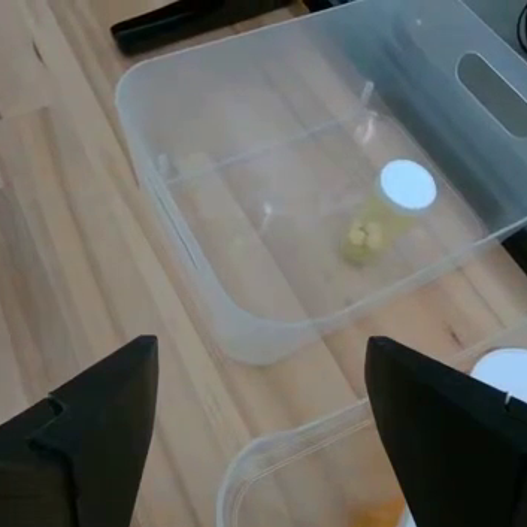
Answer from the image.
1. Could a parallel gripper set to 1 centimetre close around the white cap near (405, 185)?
No
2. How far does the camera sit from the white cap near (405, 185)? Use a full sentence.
Along the camera's viewing axis, the white cap near (405, 185) is 0.219 metres out.
